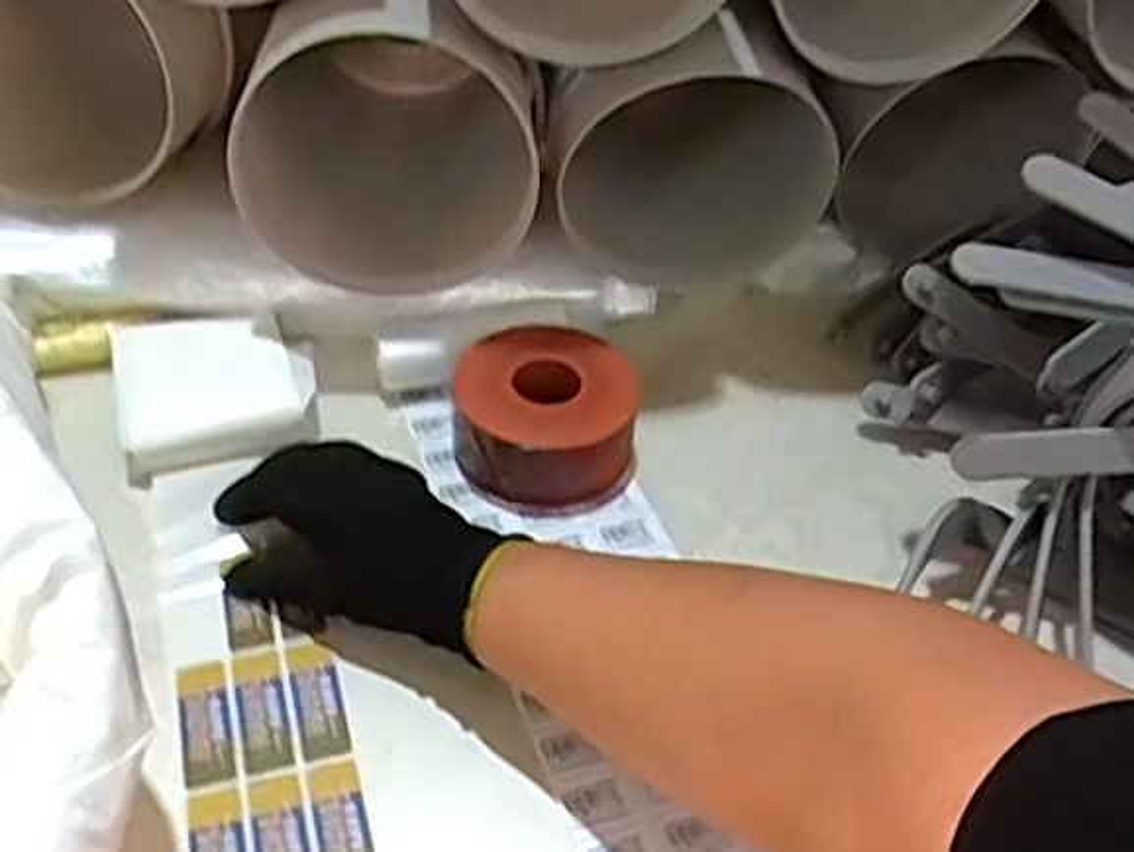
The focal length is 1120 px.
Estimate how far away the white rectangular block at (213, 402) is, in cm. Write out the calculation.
Edges: (116, 402), (315, 402)
Physical size ≈ 11.0 cm
Size in pixels = 315 - 116 = 199 px
Depth = focal length * physical size / size in pixels = 1120 * 11.0 / 199 = 61.9 cm
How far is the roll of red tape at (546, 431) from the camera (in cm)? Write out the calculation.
Edges: (545, 326), (545, 514)
Physical size ≈ 10.4 cm
Size in pixels = 514 - 326 = 188 px
Depth = focal length * physical size / size in pixels = 1120 * 10.4 / 188 = 62.0 cm
